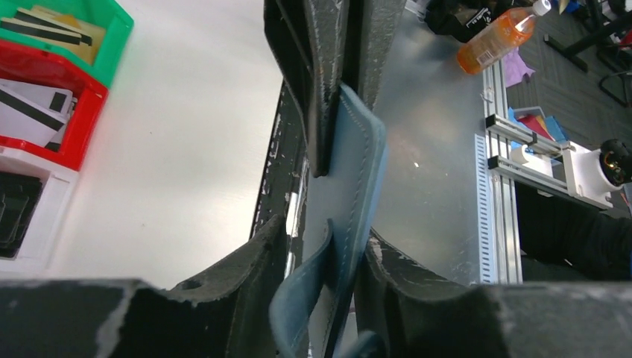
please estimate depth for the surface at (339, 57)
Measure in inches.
4.3

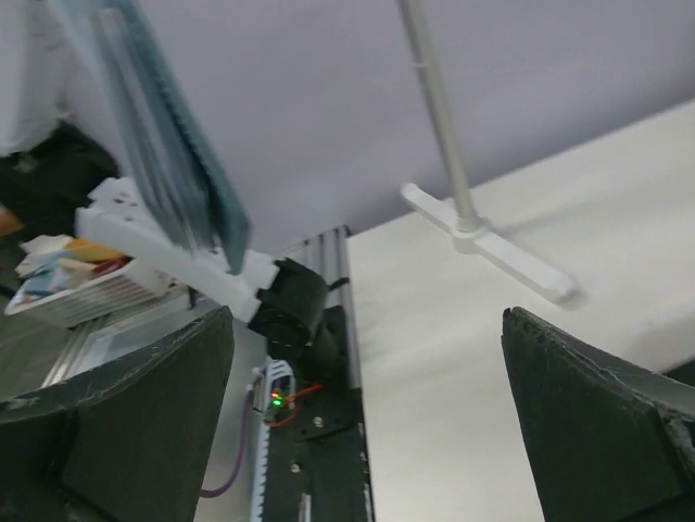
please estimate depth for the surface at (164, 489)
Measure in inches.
4.0

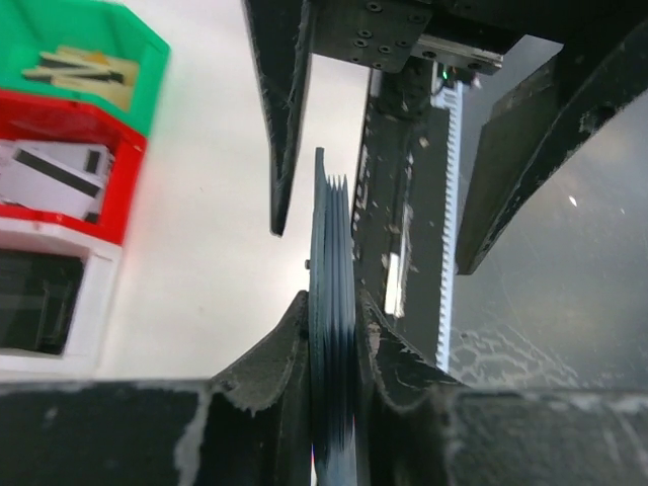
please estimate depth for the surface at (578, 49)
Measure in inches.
5.1

